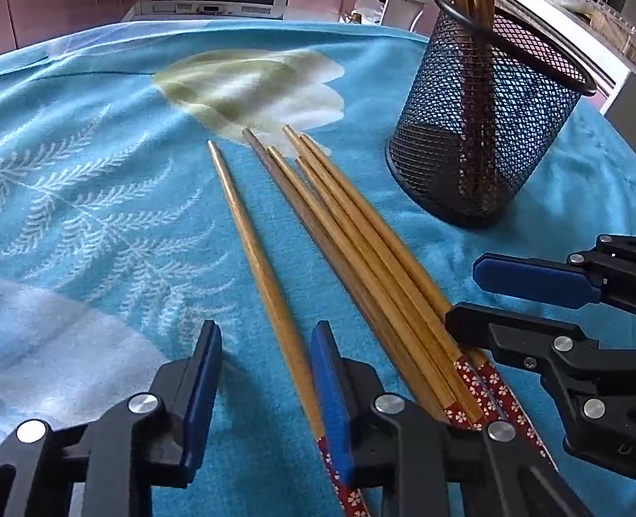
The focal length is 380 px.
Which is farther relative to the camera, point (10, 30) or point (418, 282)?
point (10, 30)

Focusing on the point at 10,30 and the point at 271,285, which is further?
the point at 10,30

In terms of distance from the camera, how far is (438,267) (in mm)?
169

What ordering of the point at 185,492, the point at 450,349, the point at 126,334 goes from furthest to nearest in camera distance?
the point at 450,349 → the point at 126,334 → the point at 185,492

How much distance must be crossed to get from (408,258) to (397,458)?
0.107 meters

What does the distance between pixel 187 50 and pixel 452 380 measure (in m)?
0.252

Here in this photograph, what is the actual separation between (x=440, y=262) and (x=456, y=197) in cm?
3.5

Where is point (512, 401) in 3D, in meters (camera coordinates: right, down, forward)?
(0.082, 0.058, 0.133)

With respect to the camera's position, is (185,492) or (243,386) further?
(243,386)

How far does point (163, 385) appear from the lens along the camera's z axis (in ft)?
0.284

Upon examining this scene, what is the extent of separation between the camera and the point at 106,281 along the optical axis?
126 mm

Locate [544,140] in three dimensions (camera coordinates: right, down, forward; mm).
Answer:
(106, -51, 146)

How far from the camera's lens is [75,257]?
12.7cm

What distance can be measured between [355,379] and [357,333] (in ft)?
0.156

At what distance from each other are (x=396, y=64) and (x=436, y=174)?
5.97 inches

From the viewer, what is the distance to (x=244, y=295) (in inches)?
5.48

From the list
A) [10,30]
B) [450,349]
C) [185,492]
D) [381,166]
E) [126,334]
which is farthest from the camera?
[10,30]

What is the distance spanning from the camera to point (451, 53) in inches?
5.48

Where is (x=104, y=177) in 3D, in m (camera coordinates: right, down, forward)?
(-0.097, -0.037, 0.151)

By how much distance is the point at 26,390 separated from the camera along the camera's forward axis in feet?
0.308

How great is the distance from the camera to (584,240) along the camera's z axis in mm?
213

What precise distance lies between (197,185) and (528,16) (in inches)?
33.78

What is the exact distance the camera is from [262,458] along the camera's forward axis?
108 millimetres
